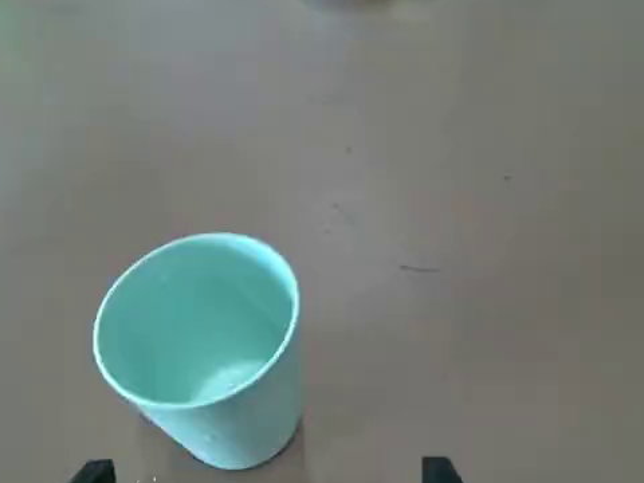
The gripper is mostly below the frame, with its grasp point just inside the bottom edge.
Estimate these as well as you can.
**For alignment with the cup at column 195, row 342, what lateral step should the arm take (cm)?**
4.3cm to the left

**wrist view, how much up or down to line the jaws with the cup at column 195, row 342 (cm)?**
1.3cm up

